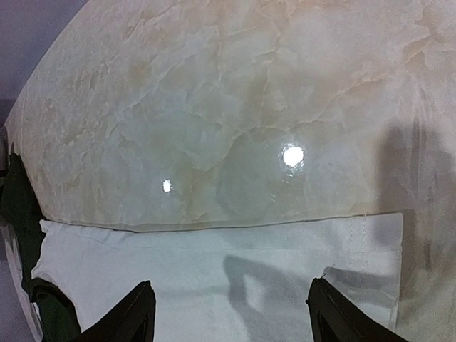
Aligning the TCP with the dark green sleeve cloth at (19,206) requires a shift to the left.
The gripper's remaining advance to be level with the dark green sleeve cloth at (19,206) is 0.183 m.
